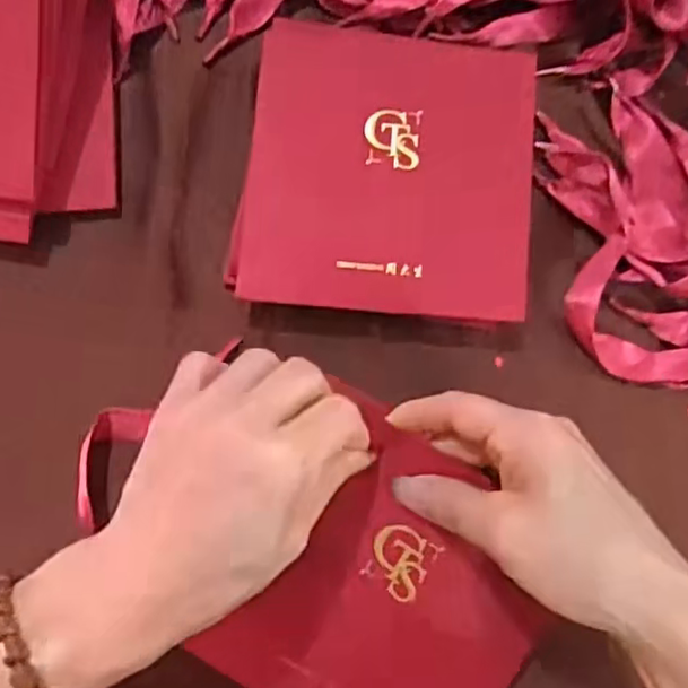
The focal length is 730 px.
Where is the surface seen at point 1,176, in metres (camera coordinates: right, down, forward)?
(-0.162, -0.079, 0.346)

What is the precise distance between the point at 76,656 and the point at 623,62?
39.9 cm

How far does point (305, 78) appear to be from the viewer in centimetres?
36.4

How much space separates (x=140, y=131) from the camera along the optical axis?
39.0 cm

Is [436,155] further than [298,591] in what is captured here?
Yes

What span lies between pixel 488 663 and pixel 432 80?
0.910 ft

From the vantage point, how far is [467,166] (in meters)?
0.36

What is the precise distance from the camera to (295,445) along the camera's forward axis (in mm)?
250

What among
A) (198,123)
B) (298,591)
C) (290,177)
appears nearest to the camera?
(298,591)

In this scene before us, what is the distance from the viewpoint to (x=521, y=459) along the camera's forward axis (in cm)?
27.1

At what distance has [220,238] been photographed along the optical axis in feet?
1.22

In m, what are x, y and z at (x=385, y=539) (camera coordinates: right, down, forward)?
(0.018, 0.085, 0.318)

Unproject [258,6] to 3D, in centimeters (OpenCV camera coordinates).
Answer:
(-4.8, -18.7, 40.5)

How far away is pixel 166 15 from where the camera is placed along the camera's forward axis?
39.6 centimetres

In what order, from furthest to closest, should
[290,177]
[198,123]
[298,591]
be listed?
[198,123] > [290,177] > [298,591]

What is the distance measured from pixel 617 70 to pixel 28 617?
39.8 cm

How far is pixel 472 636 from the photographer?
321mm

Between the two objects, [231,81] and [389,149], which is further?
[231,81]

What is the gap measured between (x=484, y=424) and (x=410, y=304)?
92 mm

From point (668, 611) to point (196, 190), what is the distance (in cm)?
28.7

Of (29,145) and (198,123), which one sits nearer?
(29,145)

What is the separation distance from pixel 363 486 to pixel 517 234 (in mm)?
144

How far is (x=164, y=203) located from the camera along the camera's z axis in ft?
1.24
